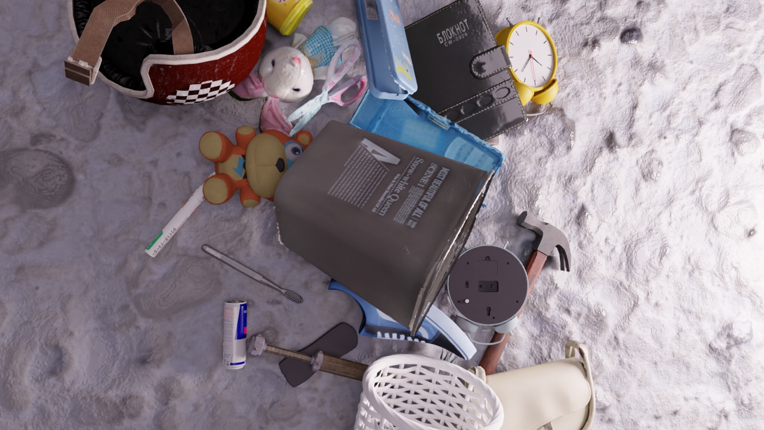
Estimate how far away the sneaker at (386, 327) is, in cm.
81.5
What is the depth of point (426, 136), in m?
0.741
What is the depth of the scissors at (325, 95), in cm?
76.3
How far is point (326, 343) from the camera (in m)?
0.819
